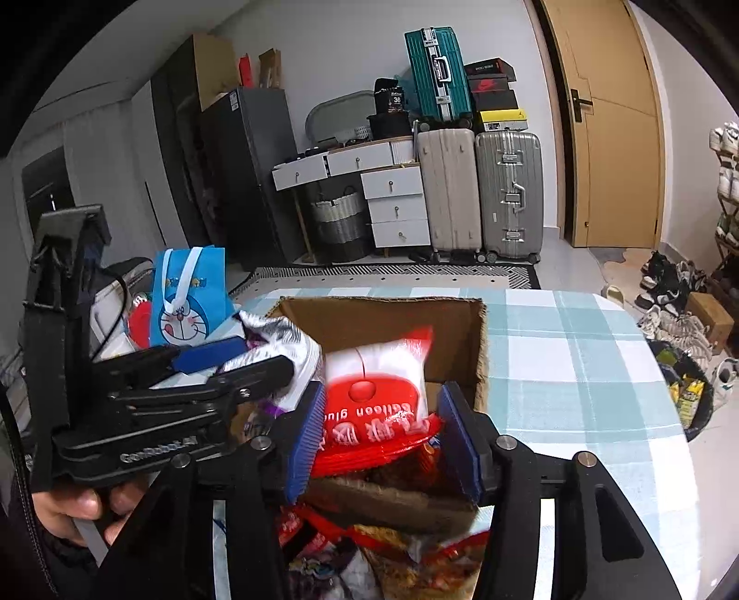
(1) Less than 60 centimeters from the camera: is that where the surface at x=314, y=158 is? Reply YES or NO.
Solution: NO.
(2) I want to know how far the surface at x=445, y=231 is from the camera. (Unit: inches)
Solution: 61.8 inches.
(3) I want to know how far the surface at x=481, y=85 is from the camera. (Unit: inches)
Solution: 43.8 inches.
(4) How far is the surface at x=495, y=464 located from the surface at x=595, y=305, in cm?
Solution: 37.8 centimeters.
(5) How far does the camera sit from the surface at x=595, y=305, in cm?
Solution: 32.3 centimeters.
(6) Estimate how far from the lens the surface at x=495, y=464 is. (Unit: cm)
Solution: 6.8 centimeters.
